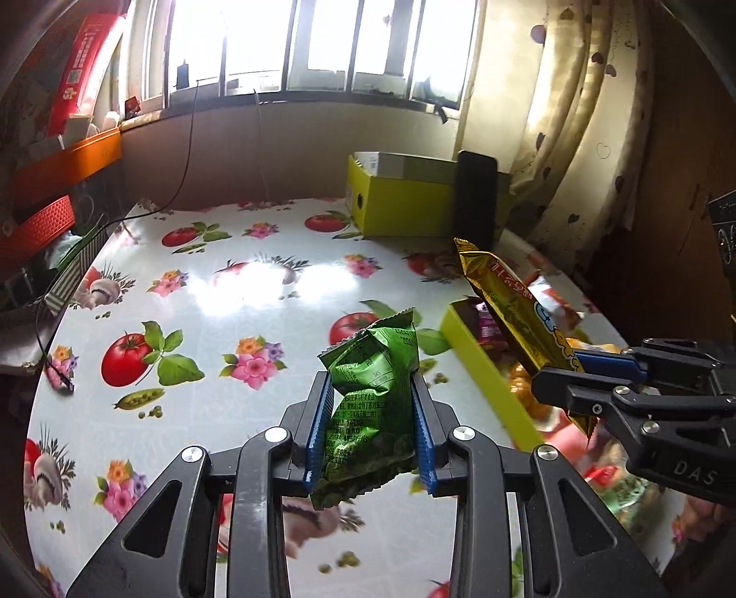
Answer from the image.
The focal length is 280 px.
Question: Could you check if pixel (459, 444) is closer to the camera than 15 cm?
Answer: yes

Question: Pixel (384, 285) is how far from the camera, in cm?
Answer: roughly 33.1 cm

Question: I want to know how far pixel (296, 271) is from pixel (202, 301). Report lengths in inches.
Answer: roughly 4.6 in

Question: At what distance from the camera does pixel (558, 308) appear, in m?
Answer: roughly 0.237 m

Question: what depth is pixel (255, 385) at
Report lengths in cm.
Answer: roughly 21.1 cm

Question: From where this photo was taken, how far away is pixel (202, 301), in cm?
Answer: roughly 27.4 cm

